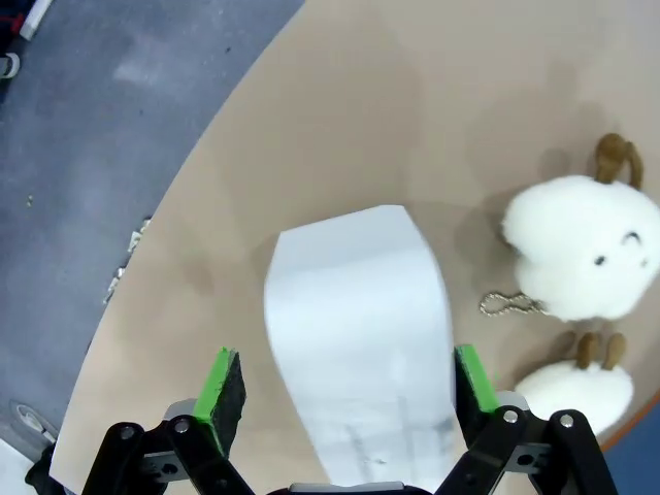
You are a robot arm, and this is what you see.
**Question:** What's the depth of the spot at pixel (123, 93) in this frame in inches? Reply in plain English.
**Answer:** About 33.8 inches from the camera.

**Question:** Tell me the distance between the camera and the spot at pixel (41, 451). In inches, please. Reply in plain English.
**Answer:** I'd say 60.5 inches.

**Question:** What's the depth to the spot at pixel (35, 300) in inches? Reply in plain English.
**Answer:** The depth is 43.8 inches.

